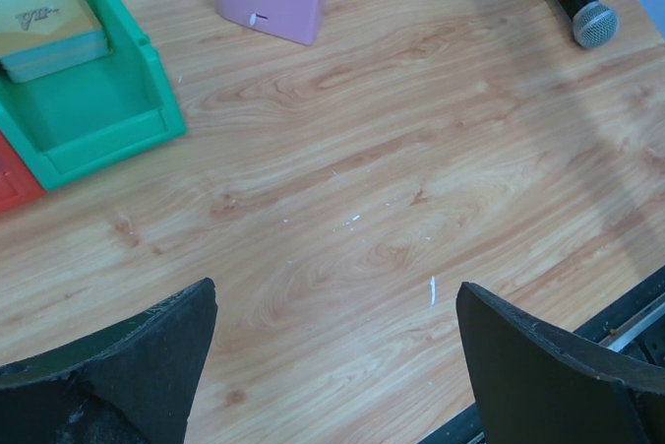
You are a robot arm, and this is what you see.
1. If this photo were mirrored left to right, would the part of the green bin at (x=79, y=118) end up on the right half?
yes
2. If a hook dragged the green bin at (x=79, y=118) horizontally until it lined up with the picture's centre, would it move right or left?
right
